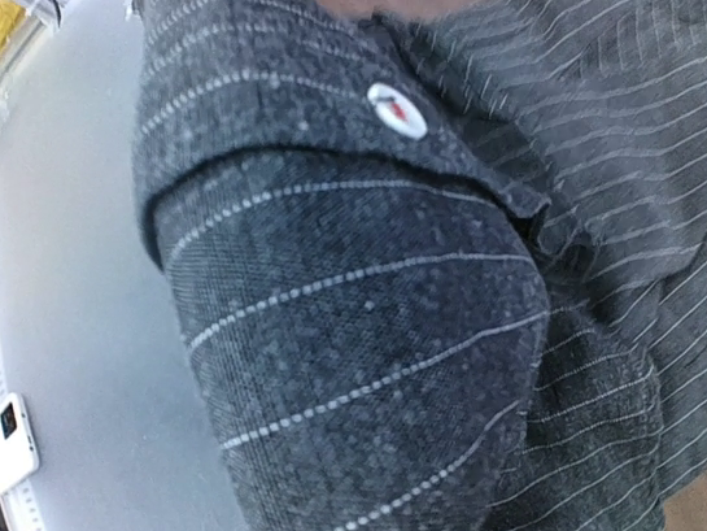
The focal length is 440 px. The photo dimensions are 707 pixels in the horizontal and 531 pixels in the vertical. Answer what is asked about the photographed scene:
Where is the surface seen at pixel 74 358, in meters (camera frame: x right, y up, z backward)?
(-0.233, -0.076, -0.310)

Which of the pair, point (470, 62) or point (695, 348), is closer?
point (695, 348)

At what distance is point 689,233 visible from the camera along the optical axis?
0.149 metres

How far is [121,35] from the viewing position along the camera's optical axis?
37.4 cm

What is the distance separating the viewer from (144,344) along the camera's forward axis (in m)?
0.275

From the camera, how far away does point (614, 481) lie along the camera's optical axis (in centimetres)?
11.6

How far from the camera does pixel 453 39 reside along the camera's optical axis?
207 mm

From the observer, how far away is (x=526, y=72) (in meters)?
0.193

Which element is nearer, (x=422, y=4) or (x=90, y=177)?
(x=422, y=4)

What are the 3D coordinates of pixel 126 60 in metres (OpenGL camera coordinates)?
(-0.221, 0.197, -0.356)

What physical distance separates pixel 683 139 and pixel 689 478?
0.155m

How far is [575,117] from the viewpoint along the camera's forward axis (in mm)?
180

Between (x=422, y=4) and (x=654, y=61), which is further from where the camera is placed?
(x=422, y=4)

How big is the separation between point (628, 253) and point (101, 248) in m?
0.352

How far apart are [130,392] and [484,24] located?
324mm

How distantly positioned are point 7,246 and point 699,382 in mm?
618

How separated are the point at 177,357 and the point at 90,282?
0.403 feet

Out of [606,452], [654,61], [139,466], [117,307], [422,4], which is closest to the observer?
[606,452]

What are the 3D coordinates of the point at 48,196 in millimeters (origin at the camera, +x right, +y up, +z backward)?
(-312, 71, -372)

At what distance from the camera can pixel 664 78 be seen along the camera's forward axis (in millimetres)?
167

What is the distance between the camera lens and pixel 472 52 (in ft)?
0.663

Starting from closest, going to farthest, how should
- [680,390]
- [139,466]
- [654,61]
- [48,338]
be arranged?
1. [680,390]
2. [654,61]
3. [139,466]
4. [48,338]
